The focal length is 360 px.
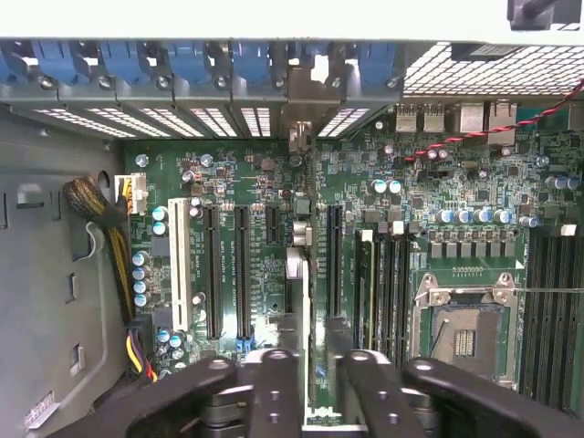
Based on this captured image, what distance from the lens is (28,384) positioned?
150 mm

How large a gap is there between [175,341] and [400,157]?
0.19 meters

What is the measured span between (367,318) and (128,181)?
0.18 m

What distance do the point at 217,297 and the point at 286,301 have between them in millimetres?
47

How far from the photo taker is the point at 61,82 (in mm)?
123

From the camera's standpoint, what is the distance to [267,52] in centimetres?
11.2

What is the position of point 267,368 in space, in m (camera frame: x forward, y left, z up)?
(0.100, 0.006, -0.040)

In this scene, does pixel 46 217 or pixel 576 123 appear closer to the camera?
pixel 46 217

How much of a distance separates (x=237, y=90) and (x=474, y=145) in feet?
0.55

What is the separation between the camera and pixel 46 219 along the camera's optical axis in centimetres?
16.2

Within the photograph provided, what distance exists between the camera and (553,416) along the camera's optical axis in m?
0.08

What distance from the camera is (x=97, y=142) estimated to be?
208 millimetres

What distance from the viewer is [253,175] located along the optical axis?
238mm

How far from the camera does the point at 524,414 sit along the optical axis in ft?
0.26

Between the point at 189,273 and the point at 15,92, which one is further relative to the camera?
the point at 189,273

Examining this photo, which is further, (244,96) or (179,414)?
(244,96)

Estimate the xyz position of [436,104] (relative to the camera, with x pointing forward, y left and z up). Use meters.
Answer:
(0.217, -0.088, 0.072)

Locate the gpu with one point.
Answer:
(307, 300)
